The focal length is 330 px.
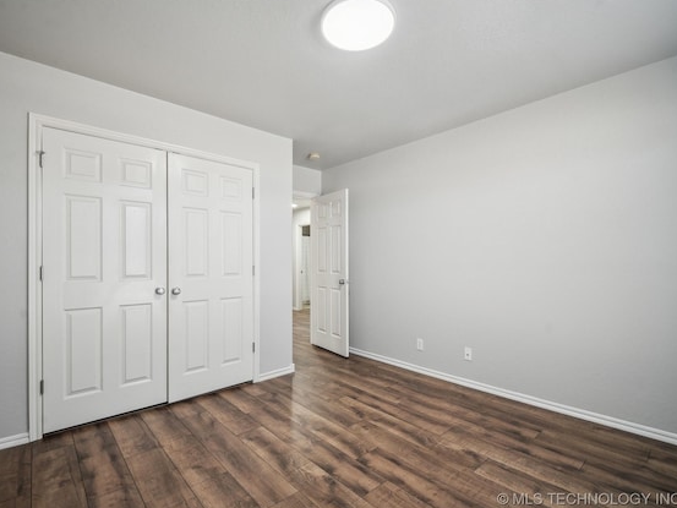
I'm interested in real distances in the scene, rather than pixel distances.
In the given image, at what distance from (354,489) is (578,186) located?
2655mm

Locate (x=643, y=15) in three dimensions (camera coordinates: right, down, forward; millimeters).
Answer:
(1661, -1303, 1865)

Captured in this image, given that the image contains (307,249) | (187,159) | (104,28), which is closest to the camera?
(104,28)

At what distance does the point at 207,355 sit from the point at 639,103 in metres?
3.90

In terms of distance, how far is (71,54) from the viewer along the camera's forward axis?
2.11m

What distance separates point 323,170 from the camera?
495cm

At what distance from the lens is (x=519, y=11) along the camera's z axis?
182cm

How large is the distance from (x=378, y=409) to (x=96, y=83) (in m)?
3.33

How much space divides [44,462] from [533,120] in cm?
427

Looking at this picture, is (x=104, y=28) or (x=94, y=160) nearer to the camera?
(x=104, y=28)

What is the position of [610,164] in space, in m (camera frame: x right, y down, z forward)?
(1.99, -0.66, 2.51)

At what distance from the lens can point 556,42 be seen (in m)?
2.07

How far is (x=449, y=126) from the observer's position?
3.37 metres

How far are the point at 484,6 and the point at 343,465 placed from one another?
2657 millimetres

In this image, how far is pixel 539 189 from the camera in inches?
112

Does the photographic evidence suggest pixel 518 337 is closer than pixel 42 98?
No

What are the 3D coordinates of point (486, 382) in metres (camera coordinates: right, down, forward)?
(1.38, 1.20, 3.16)

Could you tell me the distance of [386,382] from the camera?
11.0 feet

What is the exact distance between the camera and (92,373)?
2.40 m

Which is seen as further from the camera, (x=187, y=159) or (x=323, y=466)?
(x=187, y=159)

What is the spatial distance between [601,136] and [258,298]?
125 inches

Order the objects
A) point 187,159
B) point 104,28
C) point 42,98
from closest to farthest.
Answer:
point 104,28 < point 42,98 < point 187,159

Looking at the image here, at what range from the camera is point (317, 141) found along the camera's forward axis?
3.72 m
